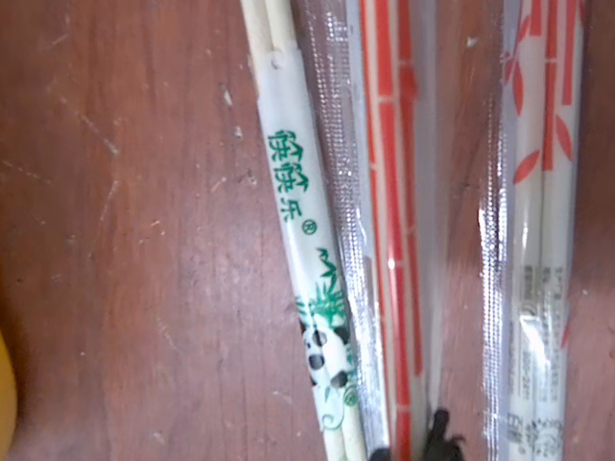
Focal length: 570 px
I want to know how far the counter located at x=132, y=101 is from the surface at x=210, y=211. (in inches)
roughly 1.1 in
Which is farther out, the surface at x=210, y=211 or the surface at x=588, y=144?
the surface at x=210, y=211
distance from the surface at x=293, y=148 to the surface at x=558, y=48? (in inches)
roughly 2.2 in
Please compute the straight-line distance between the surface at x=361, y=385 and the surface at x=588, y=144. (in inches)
roughly 2.9 in
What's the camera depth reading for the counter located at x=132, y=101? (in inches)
roughly 5.3 in
